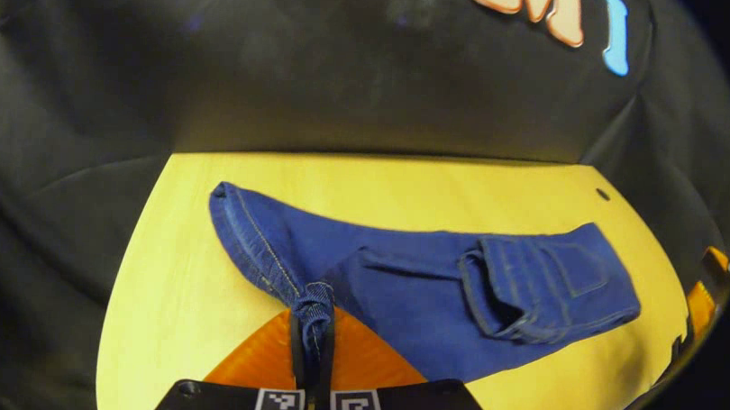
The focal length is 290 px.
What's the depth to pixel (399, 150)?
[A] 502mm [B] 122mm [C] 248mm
A
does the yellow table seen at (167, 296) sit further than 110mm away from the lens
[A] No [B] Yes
B
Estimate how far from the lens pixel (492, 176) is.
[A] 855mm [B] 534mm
B
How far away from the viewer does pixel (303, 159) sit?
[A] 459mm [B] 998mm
A
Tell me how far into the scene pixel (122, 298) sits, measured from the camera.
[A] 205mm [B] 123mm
A
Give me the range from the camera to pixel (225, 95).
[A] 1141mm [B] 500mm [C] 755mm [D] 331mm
D
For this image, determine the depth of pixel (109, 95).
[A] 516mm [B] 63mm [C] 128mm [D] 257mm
D
